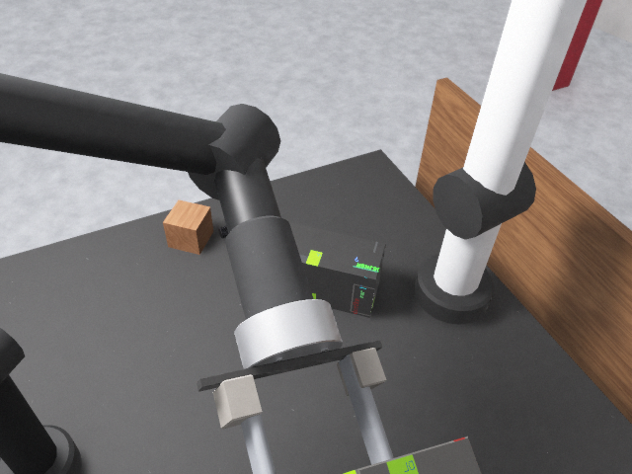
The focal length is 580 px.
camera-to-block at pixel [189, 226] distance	0.76 m
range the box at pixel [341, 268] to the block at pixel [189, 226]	0.22 m
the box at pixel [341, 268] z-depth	0.68 m
